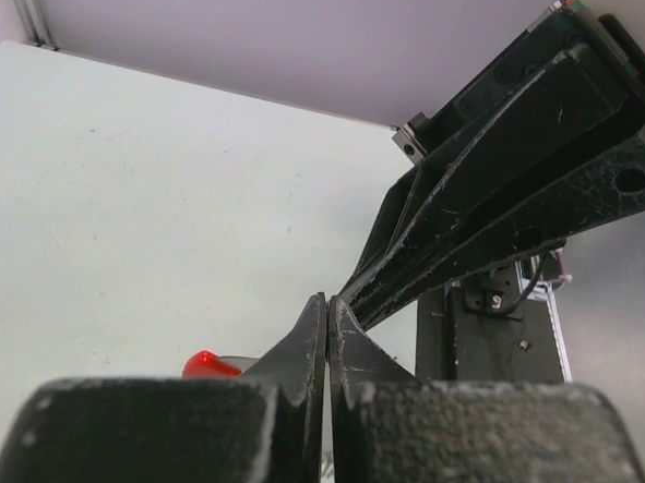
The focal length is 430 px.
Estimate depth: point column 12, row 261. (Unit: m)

Around 0.438m.

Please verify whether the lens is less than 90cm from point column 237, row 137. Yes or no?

yes

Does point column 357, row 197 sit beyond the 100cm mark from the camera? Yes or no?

no

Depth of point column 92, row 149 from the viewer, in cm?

Its depth is about 56.2cm.

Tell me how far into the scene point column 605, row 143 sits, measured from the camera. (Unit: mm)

The depth is 122mm.

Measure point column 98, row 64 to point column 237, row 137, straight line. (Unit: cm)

approx 27.8cm

